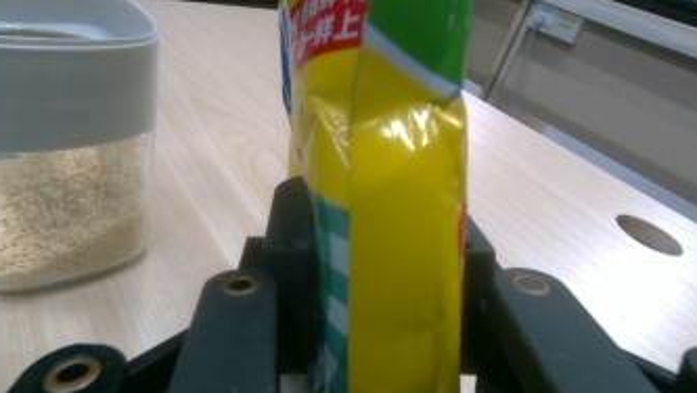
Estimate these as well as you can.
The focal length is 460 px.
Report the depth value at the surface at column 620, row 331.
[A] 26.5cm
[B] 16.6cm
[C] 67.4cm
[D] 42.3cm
A

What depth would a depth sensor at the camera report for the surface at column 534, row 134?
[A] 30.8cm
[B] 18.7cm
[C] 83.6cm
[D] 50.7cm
D

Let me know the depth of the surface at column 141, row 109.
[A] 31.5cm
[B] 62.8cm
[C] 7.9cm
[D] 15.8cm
D

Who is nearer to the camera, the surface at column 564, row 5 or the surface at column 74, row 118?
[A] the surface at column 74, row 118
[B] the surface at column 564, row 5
A

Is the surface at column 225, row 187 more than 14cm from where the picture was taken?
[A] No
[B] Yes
B

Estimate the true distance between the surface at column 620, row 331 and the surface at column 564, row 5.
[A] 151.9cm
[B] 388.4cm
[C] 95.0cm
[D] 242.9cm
A

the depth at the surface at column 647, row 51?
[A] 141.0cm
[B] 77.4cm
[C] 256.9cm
A

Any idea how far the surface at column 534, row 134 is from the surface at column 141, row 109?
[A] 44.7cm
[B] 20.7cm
A

